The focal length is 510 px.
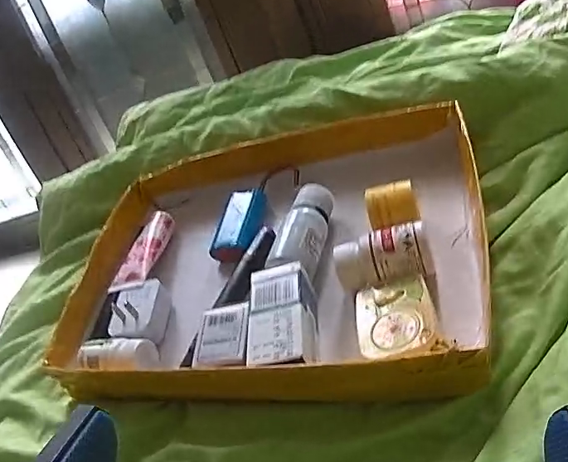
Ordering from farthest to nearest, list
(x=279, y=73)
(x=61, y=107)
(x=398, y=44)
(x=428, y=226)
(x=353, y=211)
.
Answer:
(x=61, y=107)
(x=279, y=73)
(x=398, y=44)
(x=353, y=211)
(x=428, y=226)

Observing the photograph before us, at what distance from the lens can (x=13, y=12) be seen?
3.883ft

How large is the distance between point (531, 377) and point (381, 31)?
0.973 meters

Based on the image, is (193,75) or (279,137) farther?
(193,75)

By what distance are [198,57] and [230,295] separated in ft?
3.225

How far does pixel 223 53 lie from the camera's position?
1.173 m

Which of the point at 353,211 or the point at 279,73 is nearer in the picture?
the point at 353,211

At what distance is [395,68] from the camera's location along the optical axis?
49.9 cm

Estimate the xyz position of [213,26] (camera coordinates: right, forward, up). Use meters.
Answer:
(-0.171, 1.131, 0.483)

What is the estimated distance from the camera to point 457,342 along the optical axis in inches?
11.01

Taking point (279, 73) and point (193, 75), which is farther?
point (193, 75)

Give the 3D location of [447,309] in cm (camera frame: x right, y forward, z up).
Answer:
(10.0, 29.9, -4.8)

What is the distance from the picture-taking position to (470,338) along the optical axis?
0.914 ft

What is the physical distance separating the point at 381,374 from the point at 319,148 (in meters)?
0.236

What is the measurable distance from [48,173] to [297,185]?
1.357 meters

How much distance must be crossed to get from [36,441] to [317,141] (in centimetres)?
33.3

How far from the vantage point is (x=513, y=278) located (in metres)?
0.301

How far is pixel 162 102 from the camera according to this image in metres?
0.696

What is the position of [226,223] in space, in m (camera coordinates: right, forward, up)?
(-0.045, 0.403, 0.006)

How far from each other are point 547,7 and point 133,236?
1.542ft

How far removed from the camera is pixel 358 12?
1043 mm

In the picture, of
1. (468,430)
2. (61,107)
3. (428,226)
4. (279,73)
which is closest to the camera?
(468,430)

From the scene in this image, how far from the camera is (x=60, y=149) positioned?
146.3 cm
